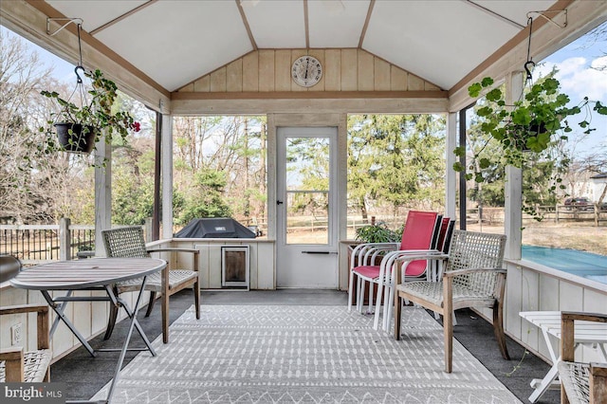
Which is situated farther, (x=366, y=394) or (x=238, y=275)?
(x=238, y=275)

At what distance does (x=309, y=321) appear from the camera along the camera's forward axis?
3350 mm

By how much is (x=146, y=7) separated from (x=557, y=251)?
11.9 ft

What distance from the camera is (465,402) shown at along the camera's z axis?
2.00 metres

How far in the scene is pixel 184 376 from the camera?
228 cm

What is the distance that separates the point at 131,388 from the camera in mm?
2139

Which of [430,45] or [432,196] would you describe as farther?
[432,196]

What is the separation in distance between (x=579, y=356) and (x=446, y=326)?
2.52 ft

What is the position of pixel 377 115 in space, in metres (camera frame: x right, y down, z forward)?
(0.92, -1.09, 4.61)

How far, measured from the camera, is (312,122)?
4578mm

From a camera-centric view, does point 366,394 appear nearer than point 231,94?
Yes

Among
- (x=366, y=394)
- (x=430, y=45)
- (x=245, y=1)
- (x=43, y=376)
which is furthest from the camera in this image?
(x=430, y=45)

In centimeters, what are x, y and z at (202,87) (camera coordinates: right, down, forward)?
(-126, -142, 459)

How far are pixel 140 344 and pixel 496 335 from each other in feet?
8.54

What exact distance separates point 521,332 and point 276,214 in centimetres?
283

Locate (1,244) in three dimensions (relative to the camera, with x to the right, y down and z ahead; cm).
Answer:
(-183, 26, 223)

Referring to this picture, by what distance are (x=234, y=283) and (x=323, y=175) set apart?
5.71 ft

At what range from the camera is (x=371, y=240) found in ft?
13.1

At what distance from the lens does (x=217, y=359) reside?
8.29 ft

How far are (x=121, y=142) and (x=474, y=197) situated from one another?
359cm

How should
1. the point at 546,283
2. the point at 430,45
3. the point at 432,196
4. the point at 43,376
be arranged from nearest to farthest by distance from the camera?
the point at 43,376
the point at 546,283
the point at 430,45
the point at 432,196

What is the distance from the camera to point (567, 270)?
247 cm

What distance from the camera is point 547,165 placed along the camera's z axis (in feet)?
8.77
